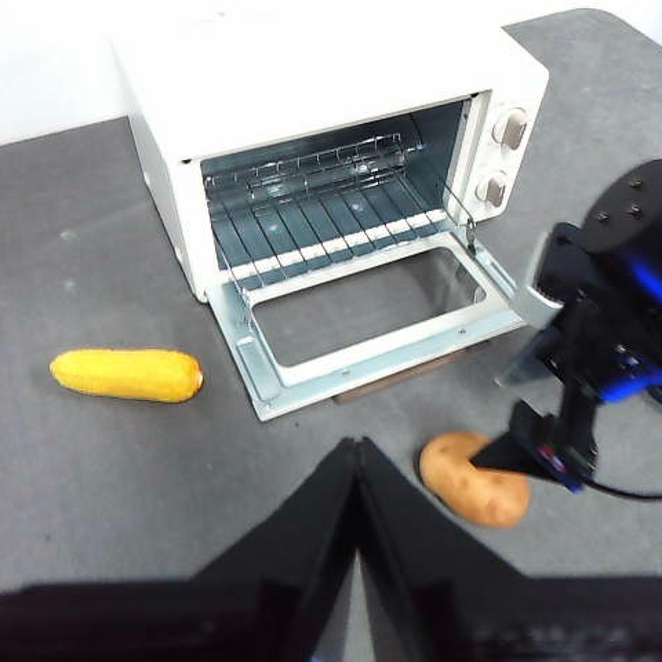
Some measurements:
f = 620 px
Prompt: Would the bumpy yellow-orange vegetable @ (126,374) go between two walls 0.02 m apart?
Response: Nope

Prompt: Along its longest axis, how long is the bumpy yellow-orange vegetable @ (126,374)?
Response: 0.136 m

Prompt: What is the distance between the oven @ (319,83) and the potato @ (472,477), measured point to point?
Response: 0.354 m

